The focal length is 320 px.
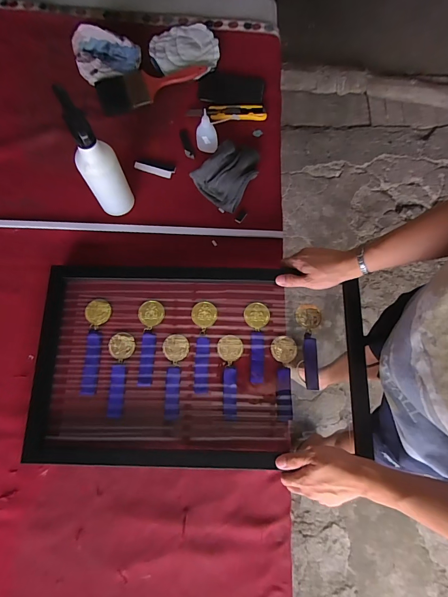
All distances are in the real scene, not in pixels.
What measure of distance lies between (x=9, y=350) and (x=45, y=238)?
227mm

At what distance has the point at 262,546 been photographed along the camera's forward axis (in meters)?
0.514

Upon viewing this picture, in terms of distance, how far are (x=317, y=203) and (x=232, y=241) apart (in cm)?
99.3

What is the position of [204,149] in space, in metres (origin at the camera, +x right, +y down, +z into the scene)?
(-0.044, -0.330, 0.703)

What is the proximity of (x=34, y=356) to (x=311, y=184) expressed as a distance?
138.1 cm

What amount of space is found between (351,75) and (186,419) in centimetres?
185.7

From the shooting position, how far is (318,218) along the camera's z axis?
1.479 meters

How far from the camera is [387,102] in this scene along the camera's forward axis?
167.5cm

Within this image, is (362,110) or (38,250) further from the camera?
(362,110)

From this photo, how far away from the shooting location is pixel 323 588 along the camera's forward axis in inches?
43.60

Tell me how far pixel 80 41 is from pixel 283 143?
3.508ft

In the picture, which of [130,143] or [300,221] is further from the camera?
[300,221]

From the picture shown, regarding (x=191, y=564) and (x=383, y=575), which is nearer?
(x=191, y=564)

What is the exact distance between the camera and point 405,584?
1117 millimetres

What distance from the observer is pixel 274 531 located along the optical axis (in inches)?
20.55

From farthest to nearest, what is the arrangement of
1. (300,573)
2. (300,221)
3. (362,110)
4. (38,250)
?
(362,110)
(300,221)
(300,573)
(38,250)

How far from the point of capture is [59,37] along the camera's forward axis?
0.804 metres

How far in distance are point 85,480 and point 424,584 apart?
1309 mm

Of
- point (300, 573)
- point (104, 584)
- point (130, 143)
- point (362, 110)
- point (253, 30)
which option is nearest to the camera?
point (104, 584)

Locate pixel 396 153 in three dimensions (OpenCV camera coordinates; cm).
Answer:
(85.7, -72.1, 157.5)

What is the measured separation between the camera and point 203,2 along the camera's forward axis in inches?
31.66

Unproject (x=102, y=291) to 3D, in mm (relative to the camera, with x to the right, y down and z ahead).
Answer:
(-285, -17, 747)

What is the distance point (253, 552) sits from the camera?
0.513m
